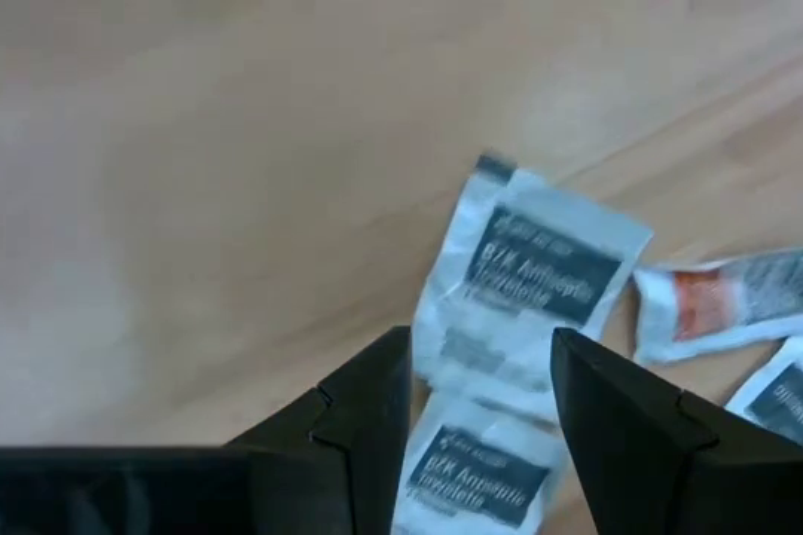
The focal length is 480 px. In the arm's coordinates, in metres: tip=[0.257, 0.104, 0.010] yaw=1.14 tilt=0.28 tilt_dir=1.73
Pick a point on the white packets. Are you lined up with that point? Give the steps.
White packets: at (531, 290)
Spot straight below the gripper: (465, 338)
Gap right in the picture ≈ 0.017 m
Gap up in the picture ≈ 0.012 m
Picture right, in the arm's axes = (cos(yaw), sin(yaw)) = (cos(1.14), sin(1.14)) = (0.418, 0.909)
Picture up, in the arm's axes = (-sin(yaw), cos(yaw)) = (-0.909, 0.418)
Move = gap right × picture right + gap up × picture up = 0.017 × (0.418, 0.909) + 0.012 × (-0.909, 0.418) = (-0.004, 0.020) m
Target = tip + move = (0.257, 0.104) + (-0.004, 0.020) = (0.253, 0.124) m
Length of the move = √((-0.004)² + 0.020²) = 0.02040 m
Lined up (within 0.02 m)? 0.02040 ≥ 0.02, so no
